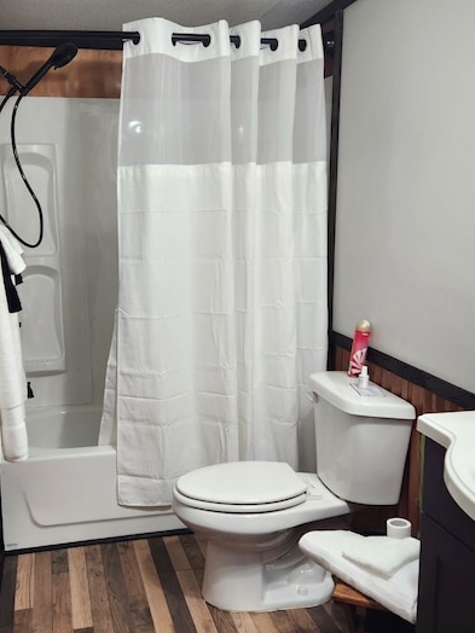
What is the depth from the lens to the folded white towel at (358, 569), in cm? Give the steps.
Edge pixels: (298, 545), (420, 545)
True size parallel to the image plane ≈ 33.3 cm
Size in pixels = 420 - 298 = 122 px
Focal length ≈ 590 px
Depth = focal length · true size / size in pixels = 590 · 33.3 / 122 = 161.0 cm
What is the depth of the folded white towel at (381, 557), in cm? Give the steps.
Edge pixels: (343, 554), (419, 555)
True size parallel to the image plane ≈ 21.2 cm
Size in pixels = √((419 - 343)² + (555 - 554)²) = 76 px
Depth = focal length · true size / size in pixels = 590 · 21.2 / 76 = 164.6 cm
